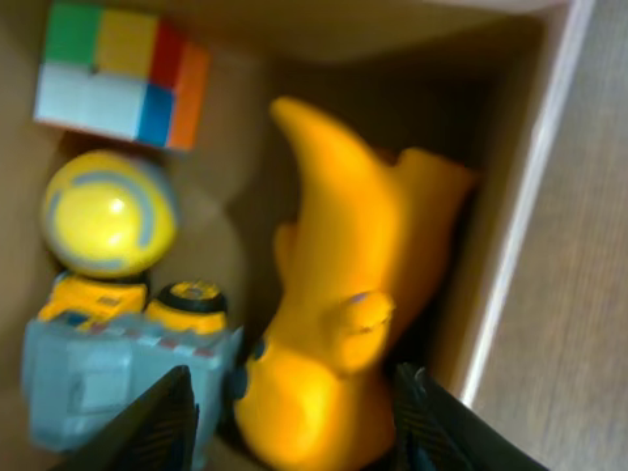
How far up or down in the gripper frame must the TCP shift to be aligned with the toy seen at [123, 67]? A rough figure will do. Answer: Up 59 mm.
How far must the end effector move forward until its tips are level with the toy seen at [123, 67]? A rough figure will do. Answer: Roughly 109 mm.
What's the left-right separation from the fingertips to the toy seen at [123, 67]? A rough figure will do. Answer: Left 69 mm.
